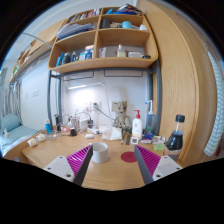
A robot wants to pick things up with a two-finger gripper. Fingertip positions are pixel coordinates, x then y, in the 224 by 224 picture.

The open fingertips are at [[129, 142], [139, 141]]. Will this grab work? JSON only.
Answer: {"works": false, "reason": "blocked"}

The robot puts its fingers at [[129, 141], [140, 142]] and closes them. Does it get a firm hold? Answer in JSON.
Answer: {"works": true}

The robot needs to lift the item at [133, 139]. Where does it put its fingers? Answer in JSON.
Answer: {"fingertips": [[129, 141], [140, 142]]}

